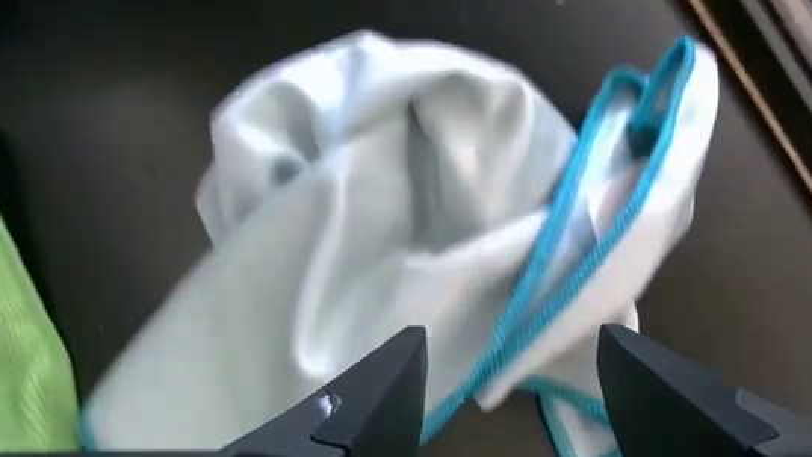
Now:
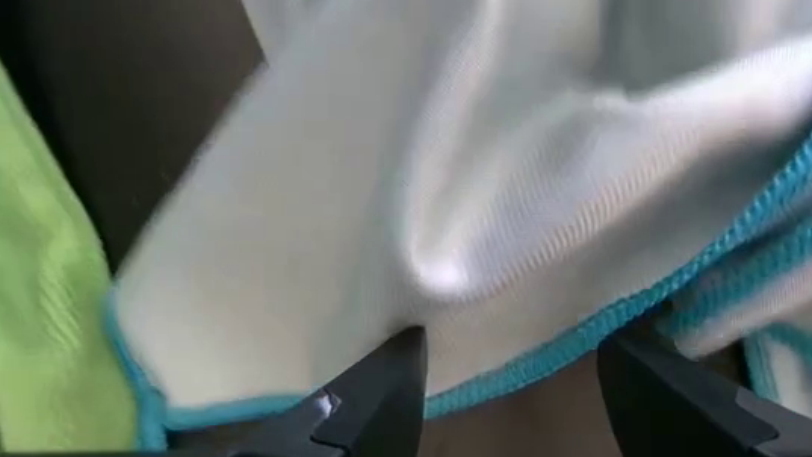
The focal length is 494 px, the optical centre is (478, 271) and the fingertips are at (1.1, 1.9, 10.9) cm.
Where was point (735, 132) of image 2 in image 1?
[489, 270]
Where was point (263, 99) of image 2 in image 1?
[208, 271]
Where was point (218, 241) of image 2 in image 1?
[170, 358]
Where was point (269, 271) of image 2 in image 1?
[208, 376]
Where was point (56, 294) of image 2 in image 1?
[32, 401]
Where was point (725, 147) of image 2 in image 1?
[484, 279]
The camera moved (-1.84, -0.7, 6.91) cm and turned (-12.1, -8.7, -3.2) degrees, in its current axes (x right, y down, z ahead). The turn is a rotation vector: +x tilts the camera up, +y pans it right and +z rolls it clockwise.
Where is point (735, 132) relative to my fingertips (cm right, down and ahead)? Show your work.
Same point in image 1: (489, 270)
Lens distortion: small
Without the rotation = (489, 270) rotated by (12.1, 8.7, 3.2) degrees = (569, 166)
Shift in x = 569 - 735 = -166 px
Pixels from centre = 569 - 478 = 91 px
Depth = (focal length * move right - pixels from centre * move ahead) / shift = (494 * (-1.84) - 91 * 6.91) / (-166) = (-908.96 - 628.81) / (-166) = -1537.77 / (-166) = 9.3 cm
Right of the camera = (x - centre x) * depth / focal length = (735 - 478) * 9.3 / 494 = 4.8 cm
Down from the camera = (y - centre y) * depth / focal length = (132 - 271) * 9.3 / 494 = -2.6 cm
Offset = (right, down, depth) - fingertips = (4.8, -2.6, 9.3) - (1.1, 1.9, 10.9) = (3.7, -4.5, -1.6) cm
Between the fingers? no
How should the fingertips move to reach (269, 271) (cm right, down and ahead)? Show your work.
Same point in image 1: (208, 376)
Lens distortion: small, but the point shifts too little to triangulate reliably
Depth ≈ 13.1 cm
Right of the camera = (x - centre x) * depth / focal length = (269 - 478) * 13.1 / 494 = -5.5 cm
Down from the camera = (y - centre y) * depth / focal length = (271 - 271) * 13.1 / 494 = 0.0 cm
Offset = (right, down, depth) - fingertips = (-5.5, 0.0, 13.1) - (1.1, 1.9, 10.9) = (-6.6, -1.9, 2.2) cm
Between the fingers? no
